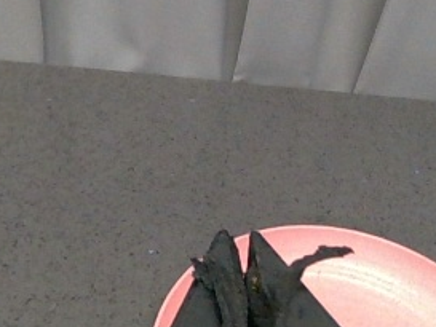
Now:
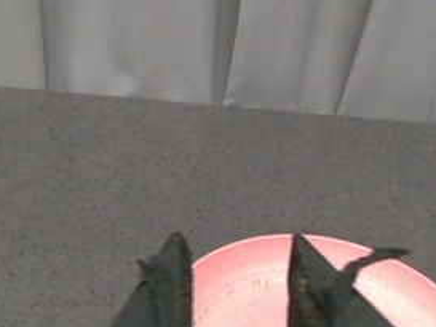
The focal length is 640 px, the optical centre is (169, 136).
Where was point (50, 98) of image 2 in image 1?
[49, 72]
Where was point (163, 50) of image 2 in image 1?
[170, 22]
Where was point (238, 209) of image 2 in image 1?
[249, 195]
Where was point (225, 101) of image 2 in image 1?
[236, 76]
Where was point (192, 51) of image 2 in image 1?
[200, 24]
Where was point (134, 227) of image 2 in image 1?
[138, 214]
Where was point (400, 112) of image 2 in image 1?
[421, 90]
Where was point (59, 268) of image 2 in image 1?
[57, 260]
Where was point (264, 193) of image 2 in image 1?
[276, 178]
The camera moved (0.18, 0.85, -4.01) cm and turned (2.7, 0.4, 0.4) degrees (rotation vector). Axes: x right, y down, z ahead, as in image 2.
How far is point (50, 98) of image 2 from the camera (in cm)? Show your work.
Same point in image 1: (49, 72)
Lens distortion: small
Without the rotation = (49, 72) rotated by (-2.7, -0.4, -0.4) degrees = (44, 103)
Disparity in x = 44 − 50 = -6 px, too small to triangulate
Depth ≈ 70.3 cm
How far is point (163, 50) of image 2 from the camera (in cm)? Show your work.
Same point in image 1: (170, 22)
Lens distortion: small
Without the rotation = (170, 22) rotated by (-2.7, -0.4, -0.4) degrees = (165, 53)
Disparity in y = 53 − 50 = 3 px, too small to triangulate
Depth ≈ 68.5 cm
